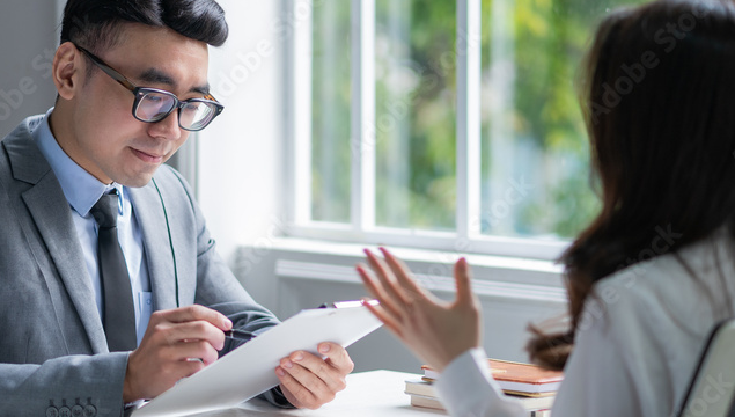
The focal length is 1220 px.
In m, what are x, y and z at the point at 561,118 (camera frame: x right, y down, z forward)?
(0.45, -0.21, 2.83)

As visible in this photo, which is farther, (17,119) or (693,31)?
(17,119)

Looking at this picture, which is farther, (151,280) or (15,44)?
(15,44)

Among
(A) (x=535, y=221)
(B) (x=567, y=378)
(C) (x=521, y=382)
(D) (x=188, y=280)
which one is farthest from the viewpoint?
(A) (x=535, y=221)

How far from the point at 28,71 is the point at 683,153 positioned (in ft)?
7.70

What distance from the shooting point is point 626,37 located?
122cm

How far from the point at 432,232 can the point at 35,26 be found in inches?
46.0

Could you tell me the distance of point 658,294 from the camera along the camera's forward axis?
1.16 m

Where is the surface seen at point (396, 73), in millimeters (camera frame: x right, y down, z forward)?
(72, -337, 3067)

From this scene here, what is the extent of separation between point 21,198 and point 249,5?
4.50 feet

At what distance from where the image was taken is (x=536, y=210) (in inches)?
111

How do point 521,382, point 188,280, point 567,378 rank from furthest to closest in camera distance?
point 188,280 > point 521,382 > point 567,378

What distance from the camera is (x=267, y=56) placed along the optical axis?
125 inches

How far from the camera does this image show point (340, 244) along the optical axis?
122 inches

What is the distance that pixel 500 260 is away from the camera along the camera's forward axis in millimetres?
2730

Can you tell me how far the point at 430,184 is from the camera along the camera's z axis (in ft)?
9.93

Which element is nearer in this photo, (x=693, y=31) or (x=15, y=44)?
(x=693, y=31)

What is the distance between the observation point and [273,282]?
308 cm

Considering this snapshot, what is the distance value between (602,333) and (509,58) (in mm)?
1777

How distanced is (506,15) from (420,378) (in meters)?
1.19

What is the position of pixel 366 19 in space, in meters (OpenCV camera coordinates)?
(0.00, -0.48, 3.10)

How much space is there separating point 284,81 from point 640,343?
2.17m

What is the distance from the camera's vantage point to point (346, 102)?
3.16 metres
